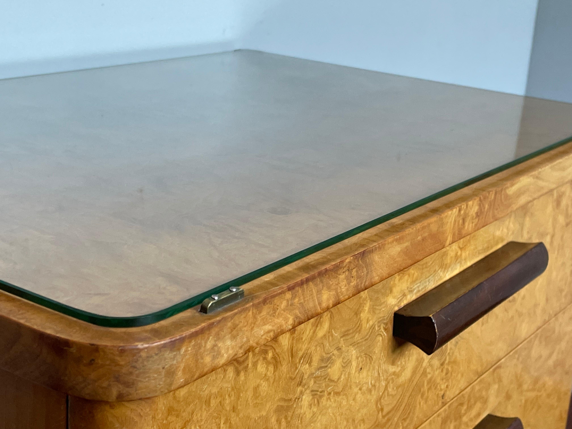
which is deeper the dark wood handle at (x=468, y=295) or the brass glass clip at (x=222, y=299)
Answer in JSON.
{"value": "dark wood handle"}
